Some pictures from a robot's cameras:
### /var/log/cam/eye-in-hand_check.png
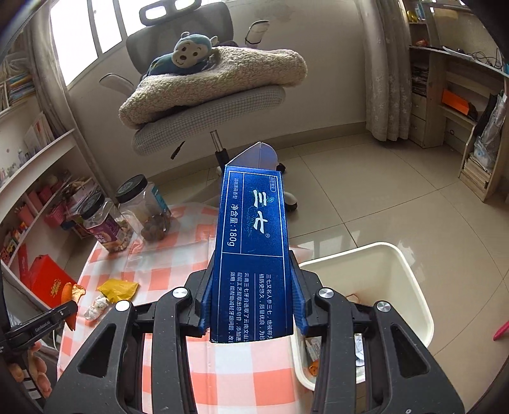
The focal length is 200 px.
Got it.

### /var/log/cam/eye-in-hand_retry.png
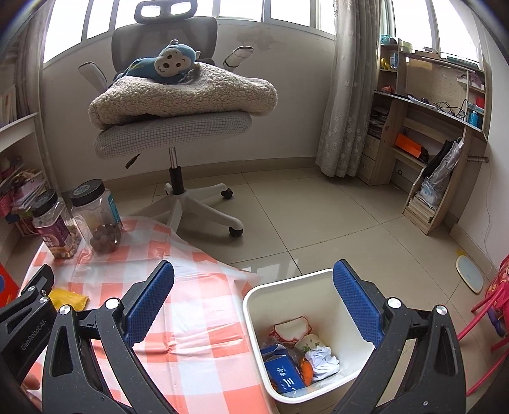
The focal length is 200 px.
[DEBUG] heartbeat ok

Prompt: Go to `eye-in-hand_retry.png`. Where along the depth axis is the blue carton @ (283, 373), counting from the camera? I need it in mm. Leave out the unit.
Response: 301

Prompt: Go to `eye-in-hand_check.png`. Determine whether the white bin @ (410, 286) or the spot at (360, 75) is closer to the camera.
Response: white bin @ (410, 286)

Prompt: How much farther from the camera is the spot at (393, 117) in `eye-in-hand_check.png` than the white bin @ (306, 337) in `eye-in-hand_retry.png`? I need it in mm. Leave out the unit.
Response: 476

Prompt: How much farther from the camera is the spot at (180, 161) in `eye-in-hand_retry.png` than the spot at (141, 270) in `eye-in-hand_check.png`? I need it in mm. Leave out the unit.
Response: 803

